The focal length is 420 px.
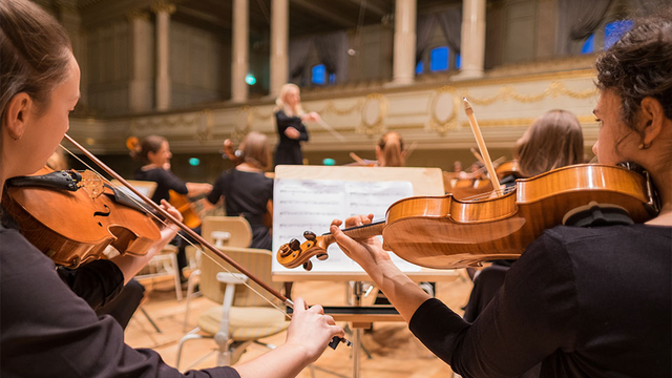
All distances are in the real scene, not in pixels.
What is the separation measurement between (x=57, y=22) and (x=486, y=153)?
41.7 inches

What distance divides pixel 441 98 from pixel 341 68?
22.3 feet

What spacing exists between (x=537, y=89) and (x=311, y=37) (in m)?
9.04

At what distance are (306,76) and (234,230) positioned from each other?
1194 cm

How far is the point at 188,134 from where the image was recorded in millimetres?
10016

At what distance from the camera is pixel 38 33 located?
644 mm

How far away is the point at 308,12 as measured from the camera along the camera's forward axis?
39.6ft

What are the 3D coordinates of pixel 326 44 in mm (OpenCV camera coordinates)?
(-307, -4444, 13055)

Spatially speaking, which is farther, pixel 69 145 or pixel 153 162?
pixel 153 162

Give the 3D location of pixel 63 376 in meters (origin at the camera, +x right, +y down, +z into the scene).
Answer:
(-0.37, 0.25, 0.58)

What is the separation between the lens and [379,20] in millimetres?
11938

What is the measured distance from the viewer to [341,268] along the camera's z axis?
1590mm

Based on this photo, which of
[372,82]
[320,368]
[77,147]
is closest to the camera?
[77,147]

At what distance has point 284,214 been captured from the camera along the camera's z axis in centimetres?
164

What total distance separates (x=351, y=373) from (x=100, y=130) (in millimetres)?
11659

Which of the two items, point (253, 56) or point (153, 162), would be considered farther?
point (253, 56)

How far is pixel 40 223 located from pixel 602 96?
121 centimetres

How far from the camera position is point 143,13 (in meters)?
11.5

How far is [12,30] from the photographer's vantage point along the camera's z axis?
609 mm

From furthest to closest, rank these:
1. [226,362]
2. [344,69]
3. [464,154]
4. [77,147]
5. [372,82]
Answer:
[344,69] → [372,82] → [464,154] → [226,362] → [77,147]

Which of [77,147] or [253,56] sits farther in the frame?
[253,56]

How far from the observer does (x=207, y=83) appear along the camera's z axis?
527 inches

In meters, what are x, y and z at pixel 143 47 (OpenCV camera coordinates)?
(-5.30, -3.89, 11.67)
